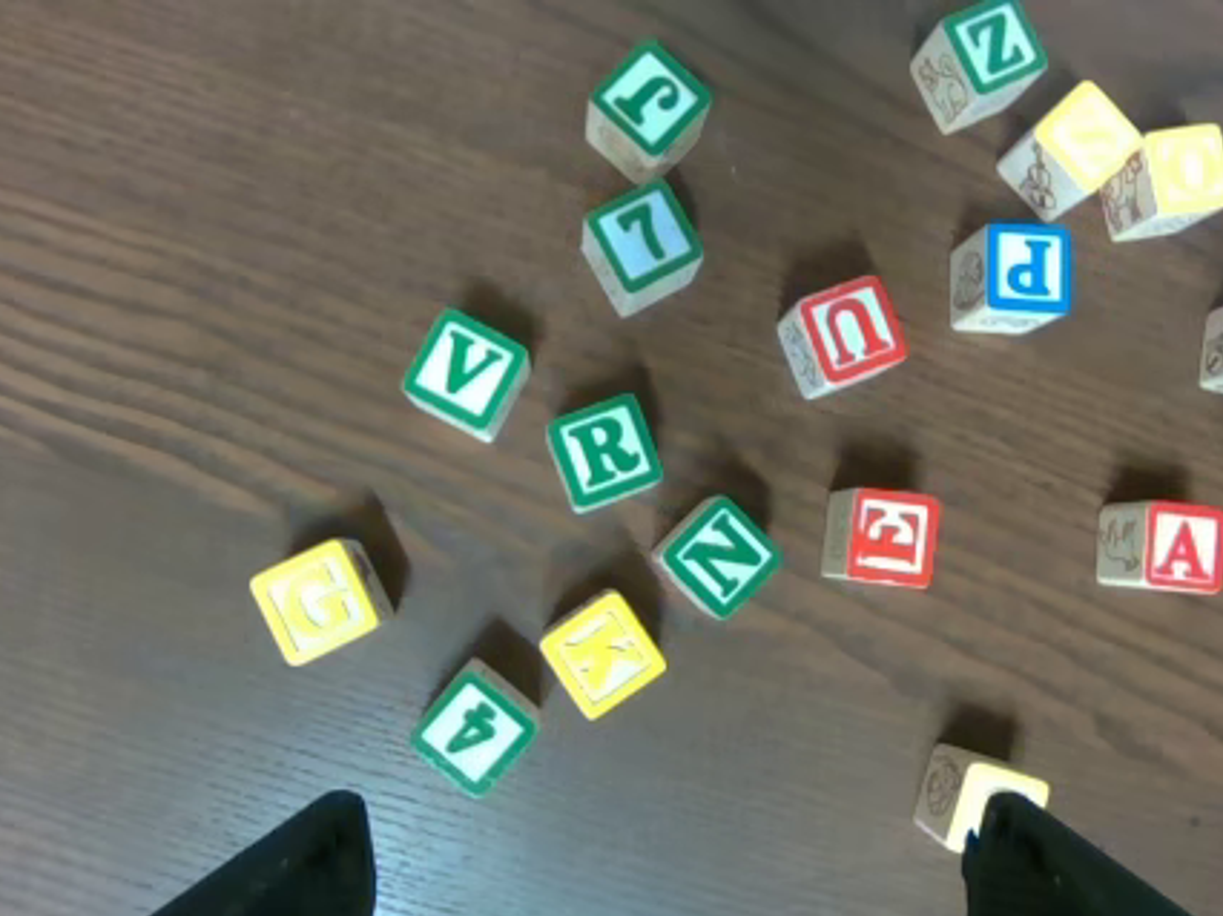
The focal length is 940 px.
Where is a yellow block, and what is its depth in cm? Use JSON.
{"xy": [1089, 133], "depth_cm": 31.9}
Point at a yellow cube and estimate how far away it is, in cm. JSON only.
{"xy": [322, 598], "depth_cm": 28.5}
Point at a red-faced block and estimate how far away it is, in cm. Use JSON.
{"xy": [877, 521], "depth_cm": 30.6}
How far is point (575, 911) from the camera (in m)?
0.319
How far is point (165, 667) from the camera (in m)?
0.307
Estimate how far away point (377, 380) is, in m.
0.319
